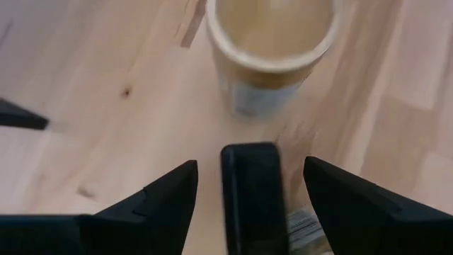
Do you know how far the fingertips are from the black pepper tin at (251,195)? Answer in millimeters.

14 millimeters.

